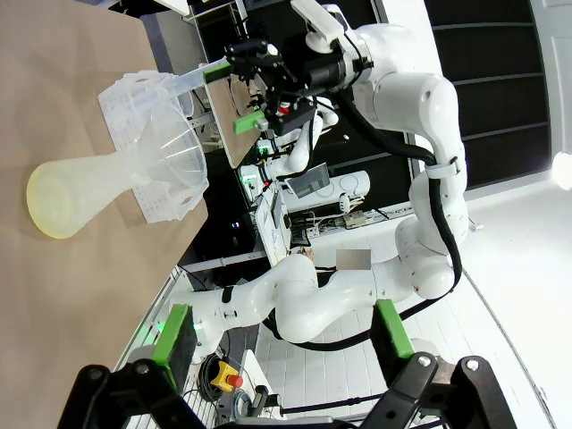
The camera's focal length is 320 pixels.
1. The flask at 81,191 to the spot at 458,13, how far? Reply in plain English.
The spot at 458,13 lies at a distance from the flask at 81,191 of about 16.1 feet.
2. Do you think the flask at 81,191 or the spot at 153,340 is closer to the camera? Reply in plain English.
In this photo, of the flask at 81,191 and the spot at 153,340, the one closer to the camera is the flask at 81,191.
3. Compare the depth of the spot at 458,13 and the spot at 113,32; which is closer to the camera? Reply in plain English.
Between the spot at 458,13 and the spot at 113,32, the one closer to the camera is the spot at 113,32.
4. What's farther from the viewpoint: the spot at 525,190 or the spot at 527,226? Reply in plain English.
Between the spot at 525,190 and the spot at 527,226, the more distant from the lens is the spot at 525,190.
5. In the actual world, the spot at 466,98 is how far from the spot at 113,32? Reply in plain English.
The straight-line distance between the spot at 466,98 and the spot at 113,32 is 15.6 feet.
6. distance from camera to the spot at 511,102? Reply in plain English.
In camera coordinates, the spot at 511,102 has a depth of 12.8 feet.
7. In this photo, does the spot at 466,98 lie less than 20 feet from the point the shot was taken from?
yes
